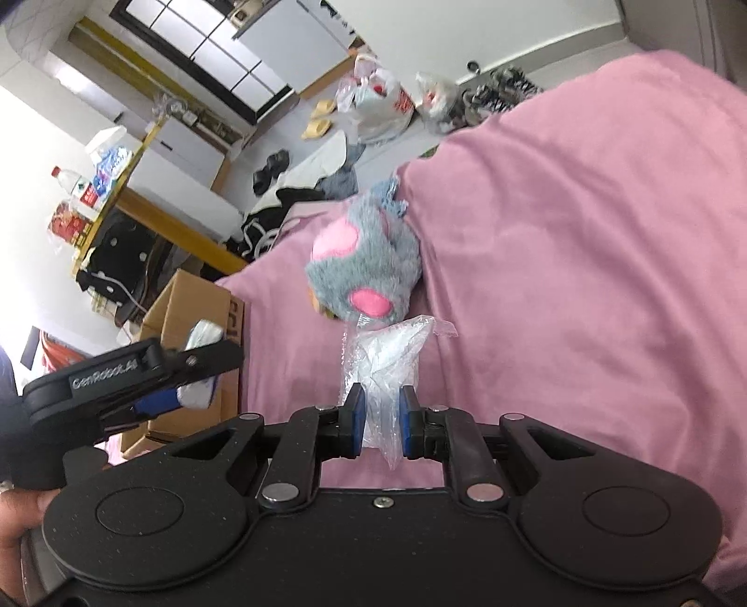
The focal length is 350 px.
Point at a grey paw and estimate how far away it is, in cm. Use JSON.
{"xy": [369, 271], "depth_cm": 21.8}
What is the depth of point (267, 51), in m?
1.730
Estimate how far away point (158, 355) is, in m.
0.130
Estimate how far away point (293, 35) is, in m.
1.650
